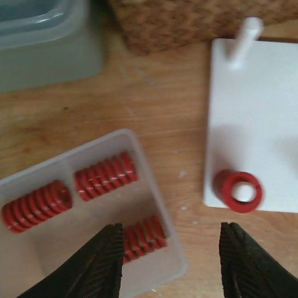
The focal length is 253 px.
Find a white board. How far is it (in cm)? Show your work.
Pixel: (274, 117)
Edges: (286, 211), (292, 43)
Size in pixels = √((292 - 286)² + (211 - 43)²) = 168 px
True size ≈ 15.9 cm
Depth = focal length · true size / size in pixels = 253 · 15.9 / 168 = 23.9 cm
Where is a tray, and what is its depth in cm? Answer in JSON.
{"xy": [48, 253], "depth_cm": 24.0}
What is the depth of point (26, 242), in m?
0.241
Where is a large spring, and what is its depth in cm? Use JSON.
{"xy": [238, 191], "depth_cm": 17.1}
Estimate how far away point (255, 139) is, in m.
0.232
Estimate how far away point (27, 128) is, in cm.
25.3
